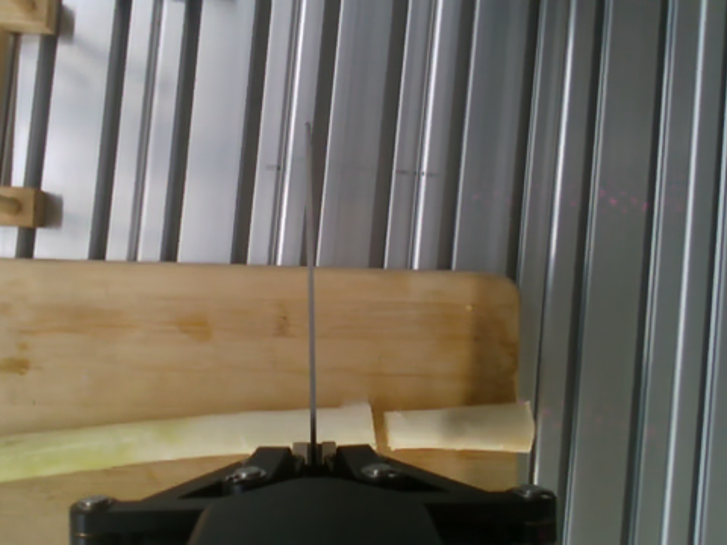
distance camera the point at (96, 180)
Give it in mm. about 381mm
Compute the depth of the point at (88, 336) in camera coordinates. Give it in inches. about 14.2in
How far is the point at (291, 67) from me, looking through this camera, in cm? about 39.4cm
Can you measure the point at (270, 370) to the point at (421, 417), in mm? about 85mm
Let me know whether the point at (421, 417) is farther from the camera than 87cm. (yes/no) no
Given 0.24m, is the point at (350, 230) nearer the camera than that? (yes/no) no
